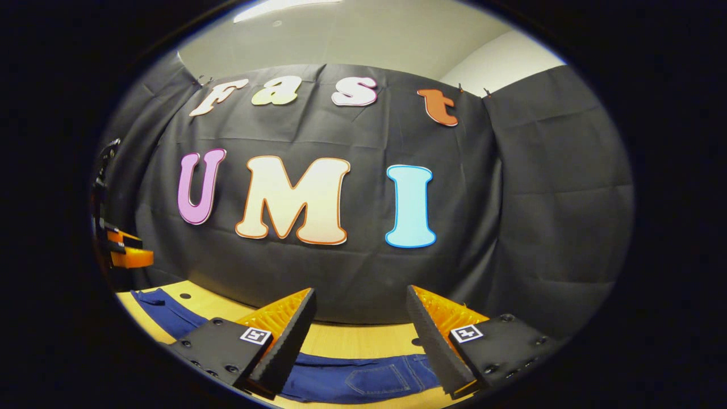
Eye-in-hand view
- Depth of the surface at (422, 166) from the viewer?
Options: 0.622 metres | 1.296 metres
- 0.622 metres
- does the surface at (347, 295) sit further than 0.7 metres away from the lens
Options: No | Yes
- No
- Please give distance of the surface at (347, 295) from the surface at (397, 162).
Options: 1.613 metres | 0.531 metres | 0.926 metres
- 0.531 metres
